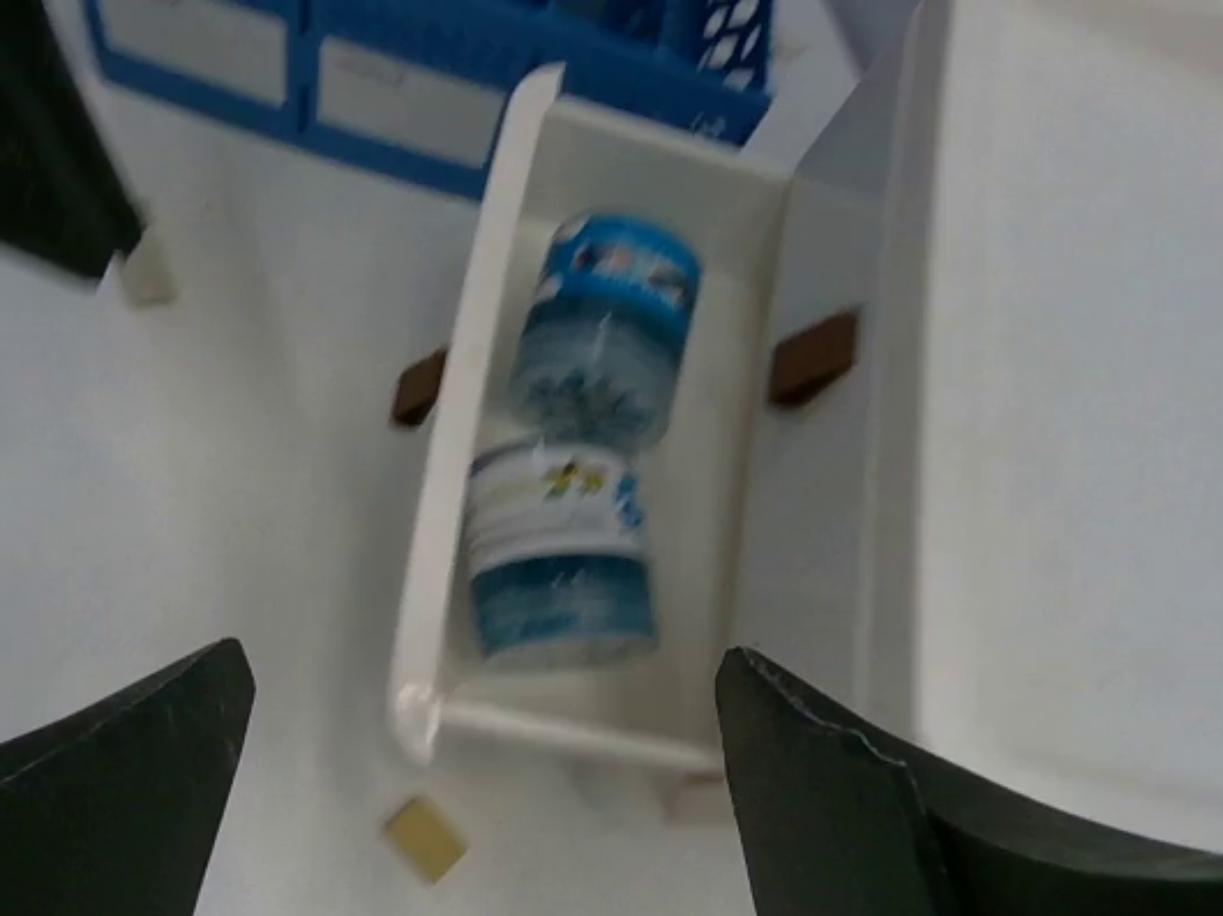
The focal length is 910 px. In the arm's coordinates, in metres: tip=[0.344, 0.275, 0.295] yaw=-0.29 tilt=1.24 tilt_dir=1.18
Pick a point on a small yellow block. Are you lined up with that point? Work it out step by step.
Small yellow block: pixel (418, 829)
Where the gripper would land, going straight down: (339, 800)
Gap right in the picture ~ 0.035 m
Gap up in the picture ~ -0.013 m
Picture right, in the arm's axes = (cos(yaw), sin(yaw)) = (cos(-0.29), sin(-0.29)) = (0.958, -0.286)
Picture up, in the arm's axes = (-sin(yaw), cos(yaw)) = (0.286, 0.958)
Move = gap right * picture right + gap up * picture up = 0.035 * (0.958, -0.286) + (-0.013) * (0.286, 0.958) = (0.030, -0.022) m
Goal = tip + move = (0.344, 0.275) + (0.030, -0.022) = (0.374, 0.253) m
Distance to move = sqrt(0.030**2 + (-0.022)**2) = 0.037 m
Lined up (within 0.02 m)? 0.037 >= 0.02, so no
